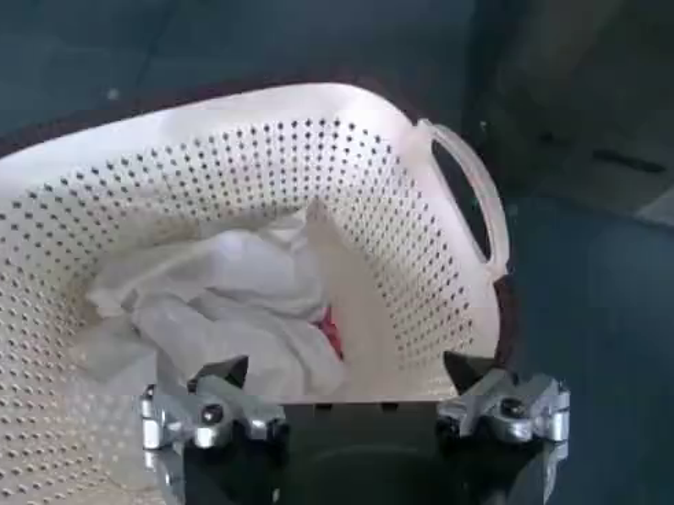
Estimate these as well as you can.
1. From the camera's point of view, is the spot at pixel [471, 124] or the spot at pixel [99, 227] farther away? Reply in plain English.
The spot at pixel [471, 124] is further away.
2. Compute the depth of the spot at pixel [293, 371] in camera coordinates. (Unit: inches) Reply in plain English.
That's 17.5 inches.
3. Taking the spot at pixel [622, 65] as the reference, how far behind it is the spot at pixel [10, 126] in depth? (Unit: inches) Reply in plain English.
Just about 6.8 inches.
